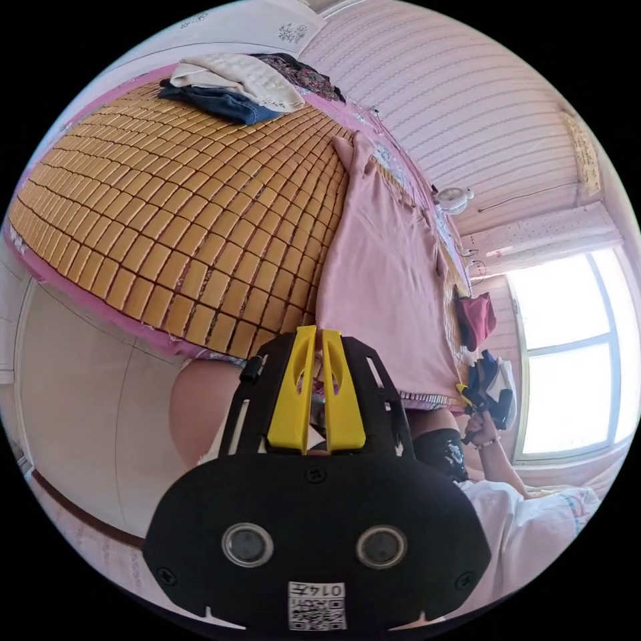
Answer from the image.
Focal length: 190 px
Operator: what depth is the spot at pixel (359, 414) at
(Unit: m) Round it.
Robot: 0.07 metres.
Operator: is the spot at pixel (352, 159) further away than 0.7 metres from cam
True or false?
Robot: False.
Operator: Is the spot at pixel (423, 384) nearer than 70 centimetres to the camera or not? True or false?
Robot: True.
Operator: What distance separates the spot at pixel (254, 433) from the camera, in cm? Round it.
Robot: 6 centimetres.
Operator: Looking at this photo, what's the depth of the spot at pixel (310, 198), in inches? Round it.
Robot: 13 inches.
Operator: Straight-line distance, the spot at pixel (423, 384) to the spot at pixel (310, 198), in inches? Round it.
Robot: 21 inches.
